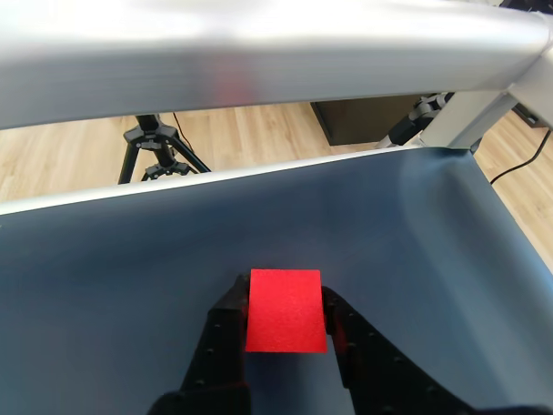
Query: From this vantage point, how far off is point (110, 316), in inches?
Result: About 5.2 in from the camera.
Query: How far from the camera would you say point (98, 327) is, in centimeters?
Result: I'd estimate 13.0 cm.
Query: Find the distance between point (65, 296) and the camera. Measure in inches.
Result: Around 5.3 in.
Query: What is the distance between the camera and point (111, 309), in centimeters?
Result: The depth is 13.4 cm.
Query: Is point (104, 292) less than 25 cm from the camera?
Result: yes
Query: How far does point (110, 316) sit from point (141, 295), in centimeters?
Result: About 1.9 cm apart.
